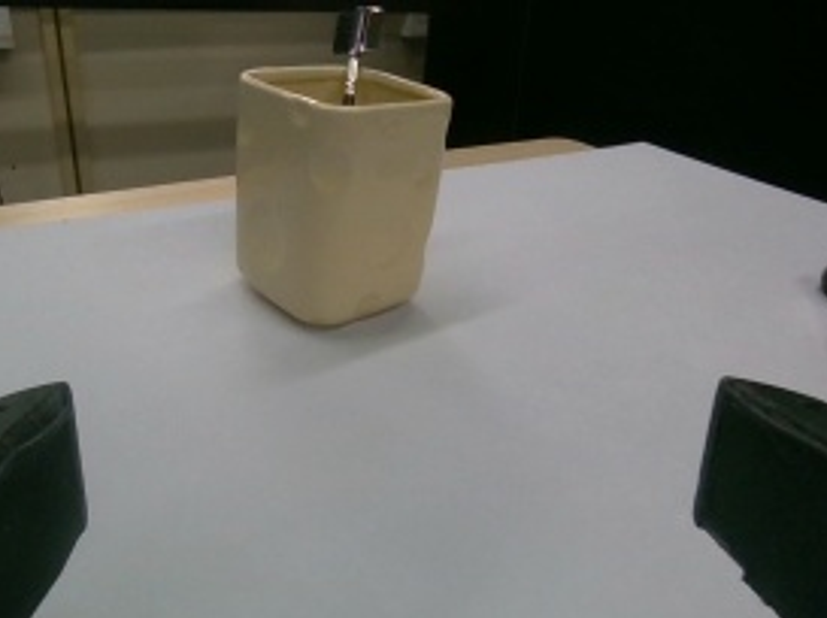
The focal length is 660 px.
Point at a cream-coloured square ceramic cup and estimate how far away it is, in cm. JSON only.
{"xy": [334, 162], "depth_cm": 27.6}
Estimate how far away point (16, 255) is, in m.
0.37
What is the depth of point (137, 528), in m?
0.22
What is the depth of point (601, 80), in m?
1.28
